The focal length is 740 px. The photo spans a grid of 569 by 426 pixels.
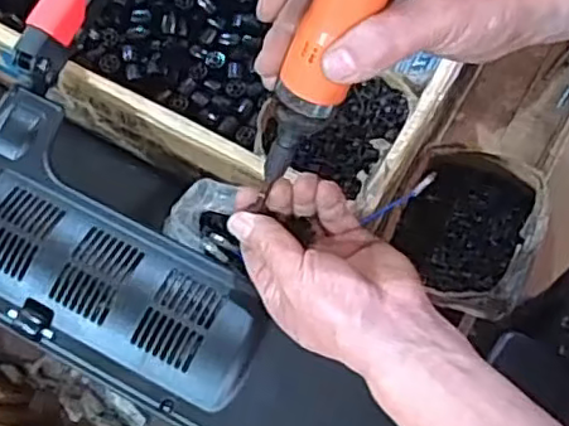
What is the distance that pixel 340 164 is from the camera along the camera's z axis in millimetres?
770

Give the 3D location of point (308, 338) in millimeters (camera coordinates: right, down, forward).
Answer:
(15, 80, 480)

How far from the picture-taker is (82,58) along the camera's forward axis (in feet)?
2.555

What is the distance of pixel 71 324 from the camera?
1.758ft

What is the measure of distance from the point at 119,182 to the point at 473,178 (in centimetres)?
41.1

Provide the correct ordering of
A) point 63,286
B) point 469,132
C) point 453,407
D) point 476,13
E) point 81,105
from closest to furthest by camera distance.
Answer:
point 476,13, point 453,407, point 63,286, point 81,105, point 469,132

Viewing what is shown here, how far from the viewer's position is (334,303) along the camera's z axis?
0.457 metres

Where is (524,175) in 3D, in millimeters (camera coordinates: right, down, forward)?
(244, -38, 766)

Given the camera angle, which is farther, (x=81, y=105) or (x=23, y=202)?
(x=81, y=105)

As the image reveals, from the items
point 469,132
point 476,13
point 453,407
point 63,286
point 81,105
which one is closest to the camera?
point 476,13

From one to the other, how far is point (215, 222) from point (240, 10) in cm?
30.4

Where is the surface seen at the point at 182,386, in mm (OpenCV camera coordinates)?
(-73, 123, 529)

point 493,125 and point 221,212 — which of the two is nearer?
point 221,212

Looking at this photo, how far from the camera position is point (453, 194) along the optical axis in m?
0.811

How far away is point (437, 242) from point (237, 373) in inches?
12.69

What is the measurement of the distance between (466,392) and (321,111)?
0.183m

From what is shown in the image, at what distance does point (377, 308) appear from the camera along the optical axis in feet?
1.506

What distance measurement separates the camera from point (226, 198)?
2.118ft

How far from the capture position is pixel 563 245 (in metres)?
1.595

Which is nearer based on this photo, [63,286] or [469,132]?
[63,286]

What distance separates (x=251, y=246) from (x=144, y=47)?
0.382 meters

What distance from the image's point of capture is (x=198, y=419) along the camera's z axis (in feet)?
1.721

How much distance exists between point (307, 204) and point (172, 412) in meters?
0.177
